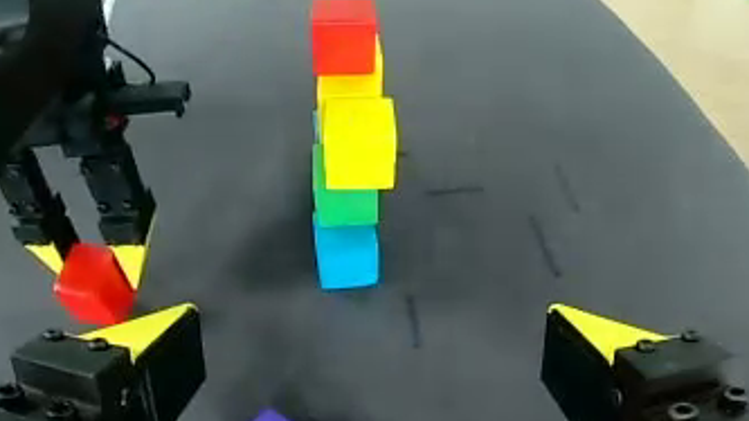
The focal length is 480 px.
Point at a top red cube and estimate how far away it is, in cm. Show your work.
Pixel: (343, 37)
Endpoints: (311, 36), (376, 36)
Apparent size = 376 - 311 = 65 px
True size ~ 3.1 cm
Depth = focal length * true size / apparent size = 480 * 3.1 / 65 = 22.9 cm
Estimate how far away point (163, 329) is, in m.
0.085
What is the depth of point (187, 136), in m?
0.330
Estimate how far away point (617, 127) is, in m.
0.350
